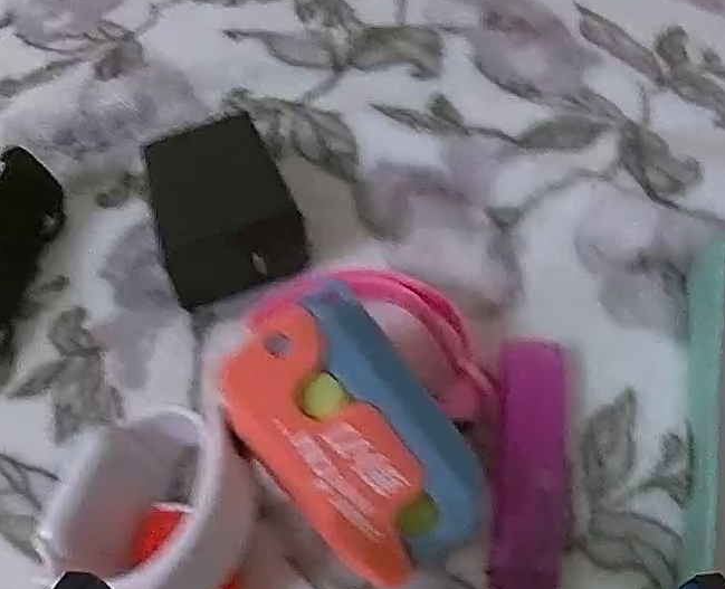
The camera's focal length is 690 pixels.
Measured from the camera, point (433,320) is 7.4 inches away.
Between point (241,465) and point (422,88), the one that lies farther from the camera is point (422,88).
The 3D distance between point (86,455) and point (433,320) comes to 3.9 inches.
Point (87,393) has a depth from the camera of 7.7 inches.
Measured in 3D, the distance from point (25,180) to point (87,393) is 3.0 inches.
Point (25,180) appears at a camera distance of 8.1 inches.
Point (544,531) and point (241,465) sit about 3.2 inches from each other.
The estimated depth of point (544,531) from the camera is 6.7 inches.
